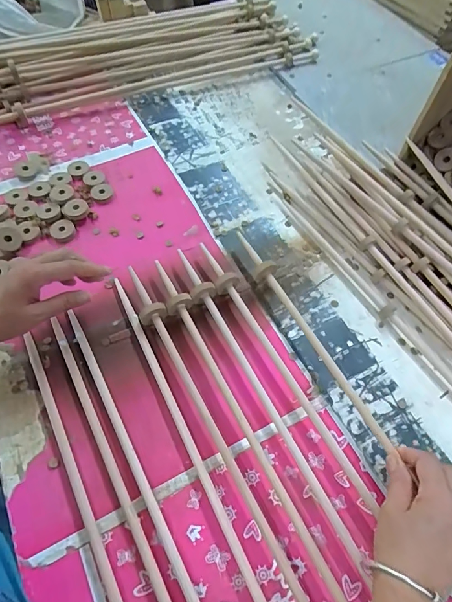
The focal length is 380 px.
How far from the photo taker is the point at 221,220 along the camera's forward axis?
59.2 cm

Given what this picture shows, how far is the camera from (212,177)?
0.634 metres

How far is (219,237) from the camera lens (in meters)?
0.573

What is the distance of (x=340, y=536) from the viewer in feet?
1.254

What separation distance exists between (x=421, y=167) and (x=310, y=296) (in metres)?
0.300

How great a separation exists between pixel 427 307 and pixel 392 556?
0.315 metres

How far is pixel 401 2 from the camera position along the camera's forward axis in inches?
38.57

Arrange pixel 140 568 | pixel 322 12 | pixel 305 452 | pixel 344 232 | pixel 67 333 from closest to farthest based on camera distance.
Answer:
pixel 140 568
pixel 305 452
pixel 67 333
pixel 344 232
pixel 322 12

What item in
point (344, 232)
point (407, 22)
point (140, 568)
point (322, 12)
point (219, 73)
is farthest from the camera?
point (407, 22)

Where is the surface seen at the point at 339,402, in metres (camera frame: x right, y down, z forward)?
(0.136, 0.122, 0.453)

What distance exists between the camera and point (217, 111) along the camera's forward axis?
0.725 m

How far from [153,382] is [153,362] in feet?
0.075

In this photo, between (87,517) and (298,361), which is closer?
(87,517)

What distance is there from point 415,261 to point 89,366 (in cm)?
44.5

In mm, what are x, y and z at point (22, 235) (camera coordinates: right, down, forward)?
(-294, -95, 545)

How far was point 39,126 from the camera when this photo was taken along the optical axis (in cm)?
70.5

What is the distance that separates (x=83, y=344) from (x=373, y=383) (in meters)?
0.365

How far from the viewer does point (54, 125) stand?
70.4 centimetres

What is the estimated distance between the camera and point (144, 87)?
730 mm

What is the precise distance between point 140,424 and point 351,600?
26.8 centimetres

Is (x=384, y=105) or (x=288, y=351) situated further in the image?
(x=384, y=105)

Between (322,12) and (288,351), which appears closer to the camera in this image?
(288,351)

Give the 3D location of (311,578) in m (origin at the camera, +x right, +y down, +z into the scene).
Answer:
(0.083, 0.268, 0.364)
